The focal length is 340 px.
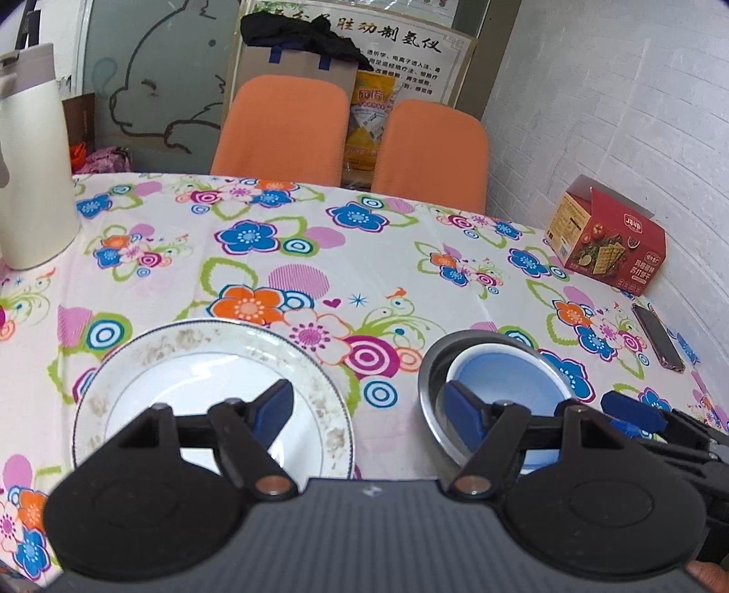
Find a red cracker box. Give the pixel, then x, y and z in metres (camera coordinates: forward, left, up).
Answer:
(611,237), at (0.487, -0.414, 0.115)

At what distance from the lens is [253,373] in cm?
22.1

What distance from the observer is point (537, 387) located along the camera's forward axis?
25.1cm

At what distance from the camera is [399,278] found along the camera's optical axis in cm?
38.7

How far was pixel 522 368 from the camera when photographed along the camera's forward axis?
10.11 inches

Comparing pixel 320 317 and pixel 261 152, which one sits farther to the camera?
pixel 261 152

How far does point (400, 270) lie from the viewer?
1.309 ft

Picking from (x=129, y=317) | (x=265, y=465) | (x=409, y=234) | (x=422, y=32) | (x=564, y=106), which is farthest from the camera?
(x=422, y=32)

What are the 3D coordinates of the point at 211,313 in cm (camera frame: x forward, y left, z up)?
(27.6, 14.6, -0.9)

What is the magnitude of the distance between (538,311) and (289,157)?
745 mm

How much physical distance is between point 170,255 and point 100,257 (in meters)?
0.092

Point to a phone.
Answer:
[659, 338]

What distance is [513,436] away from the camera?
0.077 meters

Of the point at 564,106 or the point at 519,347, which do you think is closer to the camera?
the point at 519,347

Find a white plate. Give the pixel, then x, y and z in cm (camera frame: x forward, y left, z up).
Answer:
[137, 379], at (18.2, 16.1, -5.1)

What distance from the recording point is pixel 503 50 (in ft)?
3.487

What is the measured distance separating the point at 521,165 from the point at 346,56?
710mm

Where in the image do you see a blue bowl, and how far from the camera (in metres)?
[506,379], 0.261 metres

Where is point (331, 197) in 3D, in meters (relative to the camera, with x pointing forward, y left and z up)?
(0.509, 0.069, 0.164)

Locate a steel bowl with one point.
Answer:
[428, 379]

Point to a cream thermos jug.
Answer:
[32, 160]

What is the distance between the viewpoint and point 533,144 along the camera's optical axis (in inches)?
37.52

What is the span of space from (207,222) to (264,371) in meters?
0.256
